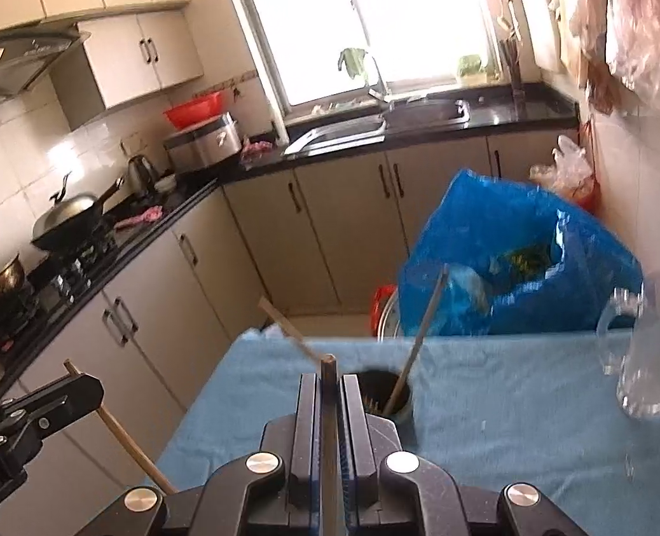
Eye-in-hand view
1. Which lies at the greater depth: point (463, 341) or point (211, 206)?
Point (211, 206).
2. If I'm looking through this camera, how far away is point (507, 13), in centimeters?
124.8 cm.
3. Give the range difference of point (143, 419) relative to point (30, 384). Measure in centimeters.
35.3 cm.
